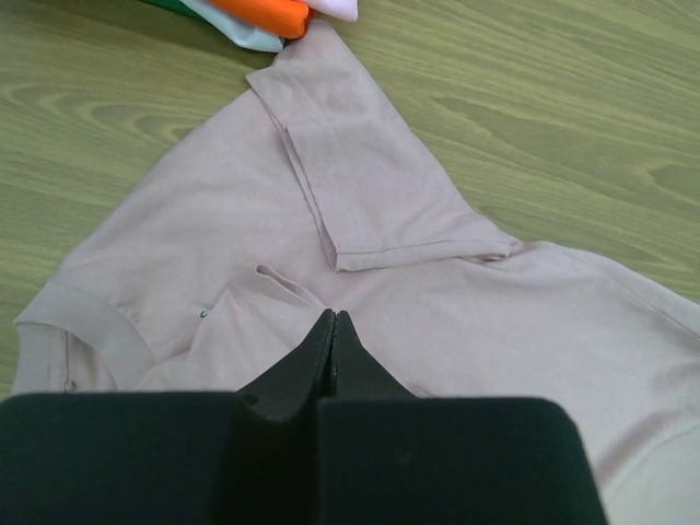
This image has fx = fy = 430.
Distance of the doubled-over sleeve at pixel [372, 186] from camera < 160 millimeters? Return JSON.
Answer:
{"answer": false}
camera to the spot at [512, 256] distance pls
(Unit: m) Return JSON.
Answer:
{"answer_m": 0.307}
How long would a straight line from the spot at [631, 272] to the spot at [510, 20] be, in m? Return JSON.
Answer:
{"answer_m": 0.221}
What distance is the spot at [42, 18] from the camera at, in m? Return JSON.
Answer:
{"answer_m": 0.268}
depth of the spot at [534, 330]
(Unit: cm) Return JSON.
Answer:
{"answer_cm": 30.3}
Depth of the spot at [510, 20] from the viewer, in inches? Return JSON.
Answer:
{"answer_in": 13.3}
